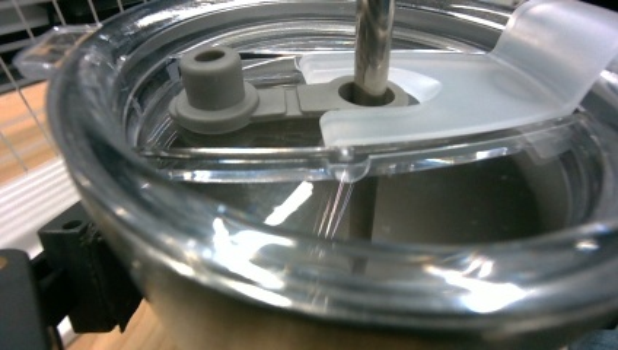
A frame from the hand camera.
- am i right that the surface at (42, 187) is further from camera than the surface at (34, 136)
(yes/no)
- No
